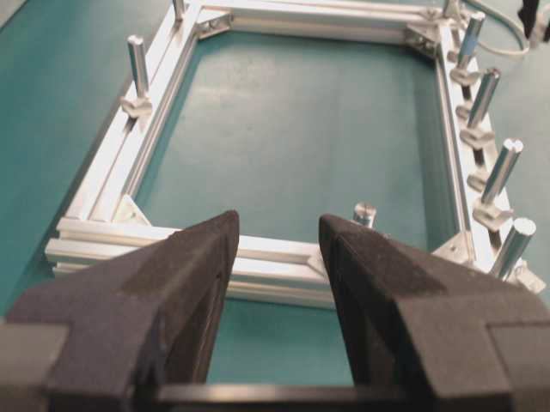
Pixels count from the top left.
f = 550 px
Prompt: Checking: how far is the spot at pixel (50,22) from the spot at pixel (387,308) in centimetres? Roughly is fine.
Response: Around 62 centimeters, point to point.

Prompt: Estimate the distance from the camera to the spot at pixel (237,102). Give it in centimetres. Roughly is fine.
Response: Somewhere near 50 centimeters.

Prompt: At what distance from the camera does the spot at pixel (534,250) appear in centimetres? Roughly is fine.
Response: Somewhere near 39 centimeters.

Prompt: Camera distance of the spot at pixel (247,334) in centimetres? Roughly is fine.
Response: Approximately 34 centimeters.

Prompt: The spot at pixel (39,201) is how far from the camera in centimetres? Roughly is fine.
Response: About 41 centimeters.

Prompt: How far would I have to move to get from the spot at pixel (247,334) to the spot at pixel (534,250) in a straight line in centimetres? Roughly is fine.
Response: Roughly 22 centimeters.

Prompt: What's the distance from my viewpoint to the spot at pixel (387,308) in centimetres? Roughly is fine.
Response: Around 8 centimeters.

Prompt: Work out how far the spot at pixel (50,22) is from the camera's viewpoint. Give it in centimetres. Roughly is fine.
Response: I'd say 60 centimeters.

